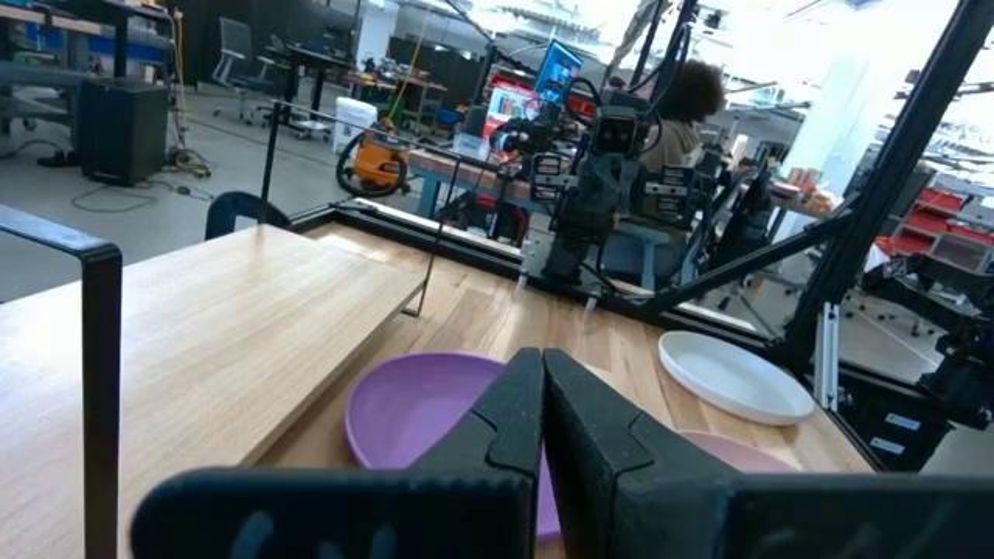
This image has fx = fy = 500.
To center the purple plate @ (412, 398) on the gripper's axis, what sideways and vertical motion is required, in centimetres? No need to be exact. It's 8 centimetres left and 17 centimetres down.
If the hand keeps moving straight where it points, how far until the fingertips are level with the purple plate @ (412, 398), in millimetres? 251 millimetres along the approach axis.
